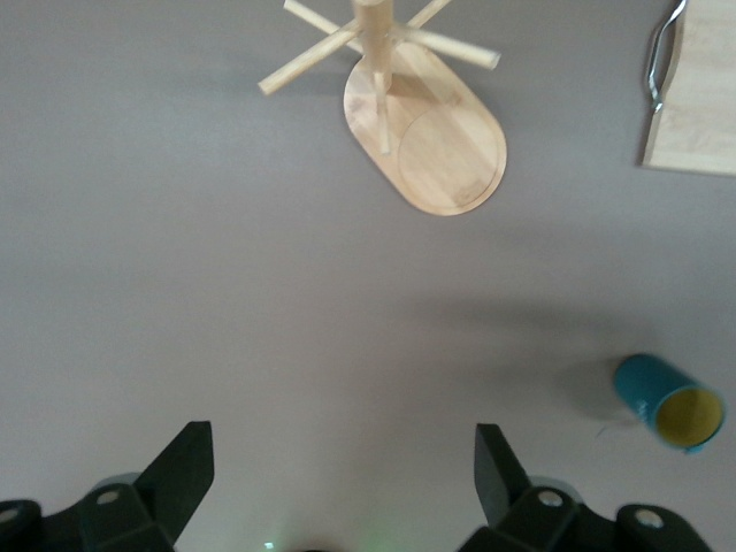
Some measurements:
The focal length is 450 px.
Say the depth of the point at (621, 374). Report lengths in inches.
22.9 inches
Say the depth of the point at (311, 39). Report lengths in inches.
20.3 inches
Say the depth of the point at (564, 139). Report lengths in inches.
20.9 inches
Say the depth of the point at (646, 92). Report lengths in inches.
20.2 inches
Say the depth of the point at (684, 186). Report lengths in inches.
21.2 inches
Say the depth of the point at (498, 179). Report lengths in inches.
21.0 inches
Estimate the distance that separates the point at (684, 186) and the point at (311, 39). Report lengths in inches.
19.0 inches
